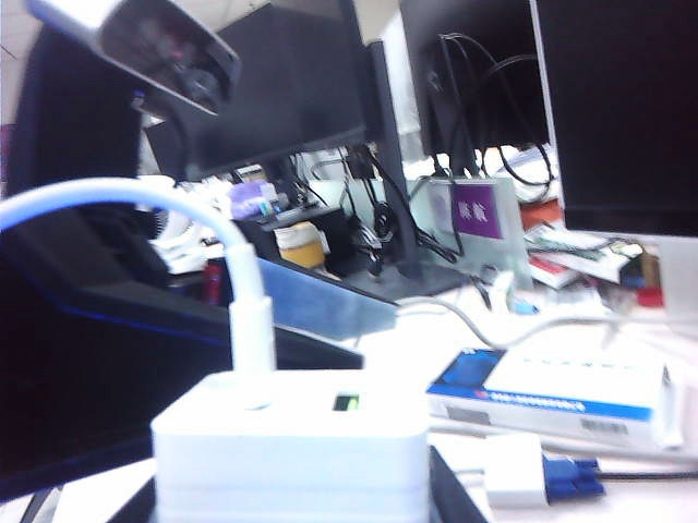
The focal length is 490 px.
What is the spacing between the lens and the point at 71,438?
105mm

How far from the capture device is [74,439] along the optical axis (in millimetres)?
105

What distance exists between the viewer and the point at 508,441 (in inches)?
15.12

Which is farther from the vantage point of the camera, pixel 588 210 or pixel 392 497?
pixel 588 210

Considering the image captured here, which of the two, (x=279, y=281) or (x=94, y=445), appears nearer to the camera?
(x=94, y=445)

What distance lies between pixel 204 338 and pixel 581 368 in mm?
413

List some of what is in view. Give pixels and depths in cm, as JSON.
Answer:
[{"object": "charger", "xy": [289, 452], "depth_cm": 7.3}]

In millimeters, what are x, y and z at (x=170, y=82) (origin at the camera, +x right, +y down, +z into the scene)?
(-59, -57, 159)

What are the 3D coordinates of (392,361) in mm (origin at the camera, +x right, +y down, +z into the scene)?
(45, 125, 610)

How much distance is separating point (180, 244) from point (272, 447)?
5.176 ft

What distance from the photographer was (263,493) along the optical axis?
7.3 centimetres

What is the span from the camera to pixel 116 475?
20.18 inches

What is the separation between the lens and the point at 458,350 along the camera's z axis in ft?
1.95

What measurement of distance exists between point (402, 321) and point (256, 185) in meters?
0.80

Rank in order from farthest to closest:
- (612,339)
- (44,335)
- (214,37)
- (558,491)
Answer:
(612,339), (558,491), (214,37), (44,335)

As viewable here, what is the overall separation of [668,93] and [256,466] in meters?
0.24

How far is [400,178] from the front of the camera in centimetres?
83.2

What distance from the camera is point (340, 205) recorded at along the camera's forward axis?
1297 millimetres
